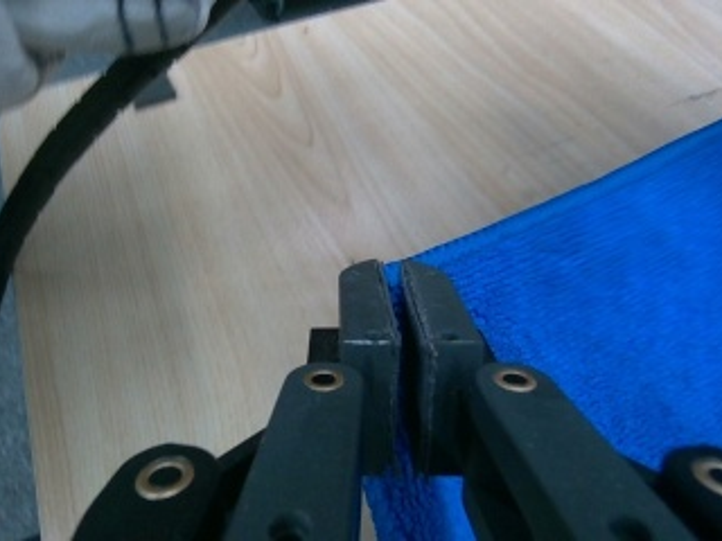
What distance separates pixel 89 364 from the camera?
0.526ft

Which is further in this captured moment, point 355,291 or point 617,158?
point 617,158

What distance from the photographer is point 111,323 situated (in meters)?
0.169

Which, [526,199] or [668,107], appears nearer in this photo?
[526,199]

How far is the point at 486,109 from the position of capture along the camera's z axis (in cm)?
23.7

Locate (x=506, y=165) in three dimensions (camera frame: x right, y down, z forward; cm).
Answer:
(6.3, -4.6, 21.5)

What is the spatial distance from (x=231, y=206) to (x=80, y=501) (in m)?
0.116

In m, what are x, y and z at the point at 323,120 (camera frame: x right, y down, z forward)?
(-0.018, -0.071, 0.232)

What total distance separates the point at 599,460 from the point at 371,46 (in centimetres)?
25.7

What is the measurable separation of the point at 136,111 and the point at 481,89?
170 mm

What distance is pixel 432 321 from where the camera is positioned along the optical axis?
0.267ft

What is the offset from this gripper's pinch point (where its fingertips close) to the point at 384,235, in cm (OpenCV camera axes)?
(0.4, -2.0, 8.1)

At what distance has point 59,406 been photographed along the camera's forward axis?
15.2cm

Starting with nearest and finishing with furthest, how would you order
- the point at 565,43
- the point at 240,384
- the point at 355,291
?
the point at 355,291, the point at 240,384, the point at 565,43

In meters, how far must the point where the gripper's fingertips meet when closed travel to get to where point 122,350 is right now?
0.102

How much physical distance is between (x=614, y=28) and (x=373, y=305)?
27.8 cm

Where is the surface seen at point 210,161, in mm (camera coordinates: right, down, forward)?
(-67, -49, 215)

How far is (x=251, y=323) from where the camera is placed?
0.558 ft

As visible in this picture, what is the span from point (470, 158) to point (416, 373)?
156 millimetres

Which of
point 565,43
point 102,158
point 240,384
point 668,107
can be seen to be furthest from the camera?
point 565,43

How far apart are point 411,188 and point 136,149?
4.95 inches

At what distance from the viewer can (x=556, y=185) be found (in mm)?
209

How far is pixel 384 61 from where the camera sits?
10.17 inches

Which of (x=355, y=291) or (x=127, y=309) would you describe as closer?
(x=355, y=291)

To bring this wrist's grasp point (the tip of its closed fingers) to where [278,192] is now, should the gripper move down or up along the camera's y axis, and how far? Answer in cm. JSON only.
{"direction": "up", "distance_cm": 3.9}

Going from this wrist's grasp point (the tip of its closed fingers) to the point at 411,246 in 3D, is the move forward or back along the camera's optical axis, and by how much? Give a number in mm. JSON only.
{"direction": "forward", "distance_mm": 77}

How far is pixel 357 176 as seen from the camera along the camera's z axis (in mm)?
211
